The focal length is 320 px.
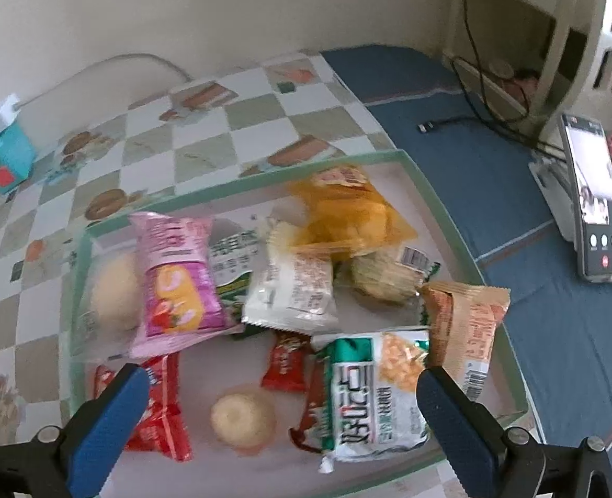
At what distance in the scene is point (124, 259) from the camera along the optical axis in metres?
0.20

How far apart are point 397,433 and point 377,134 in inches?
11.06

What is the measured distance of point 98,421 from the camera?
2.47 inches

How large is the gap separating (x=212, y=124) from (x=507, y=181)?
1.099 ft

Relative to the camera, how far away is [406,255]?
0.22 meters

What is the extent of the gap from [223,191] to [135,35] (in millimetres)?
302

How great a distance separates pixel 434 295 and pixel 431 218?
0.09m

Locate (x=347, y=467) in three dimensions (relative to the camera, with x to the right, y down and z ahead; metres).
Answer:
(0.028, 0.134, 0.165)

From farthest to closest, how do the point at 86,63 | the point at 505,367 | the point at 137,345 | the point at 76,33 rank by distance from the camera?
1. the point at 86,63
2. the point at 76,33
3. the point at 505,367
4. the point at 137,345

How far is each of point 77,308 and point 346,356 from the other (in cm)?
20.2

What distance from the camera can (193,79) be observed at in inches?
16.37

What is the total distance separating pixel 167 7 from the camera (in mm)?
310

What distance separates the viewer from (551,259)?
9.43 inches

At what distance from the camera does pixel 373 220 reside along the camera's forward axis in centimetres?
18.8

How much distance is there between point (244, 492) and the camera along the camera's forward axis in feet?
0.51

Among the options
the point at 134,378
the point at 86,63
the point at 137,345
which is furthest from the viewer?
the point at 86,63

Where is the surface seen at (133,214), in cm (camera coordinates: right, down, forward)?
(-12.3, -2.6, 20.7)

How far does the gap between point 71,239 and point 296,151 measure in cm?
25.0

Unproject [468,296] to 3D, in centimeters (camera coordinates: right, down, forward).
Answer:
(9.8, 2.7, 17.3)

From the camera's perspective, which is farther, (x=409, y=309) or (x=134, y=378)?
(x=409, y=309)

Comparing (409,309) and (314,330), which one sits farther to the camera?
(409,309)

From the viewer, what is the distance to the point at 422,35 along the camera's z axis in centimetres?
45.5

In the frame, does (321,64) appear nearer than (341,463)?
No
